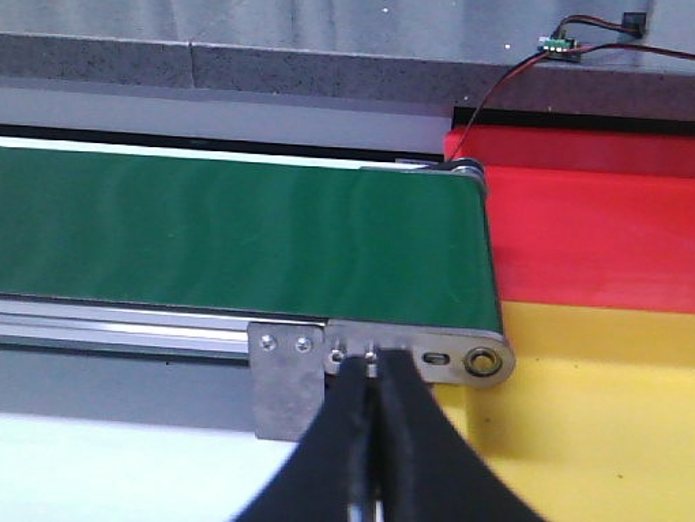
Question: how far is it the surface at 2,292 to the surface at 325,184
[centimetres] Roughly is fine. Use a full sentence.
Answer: The estimated distance from the surface at 325,184 to the surface at 2,292 is 18cm.

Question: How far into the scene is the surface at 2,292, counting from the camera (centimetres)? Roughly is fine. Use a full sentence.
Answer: From where the picture was taken, the surface at 2,292 is about 30cm away.

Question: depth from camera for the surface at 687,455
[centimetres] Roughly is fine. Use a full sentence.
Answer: The distance from the camera to the surface at 687,455 is 32cm.

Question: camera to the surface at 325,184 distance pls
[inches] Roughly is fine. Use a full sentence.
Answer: Measured from the camera, the surface at 325,184 is 16in away.

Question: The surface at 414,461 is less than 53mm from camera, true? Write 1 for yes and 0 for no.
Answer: 0

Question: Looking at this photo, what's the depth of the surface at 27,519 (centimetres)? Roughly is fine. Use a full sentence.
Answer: From where the picture was taken, the surface at 27,519 is about 29cm away.

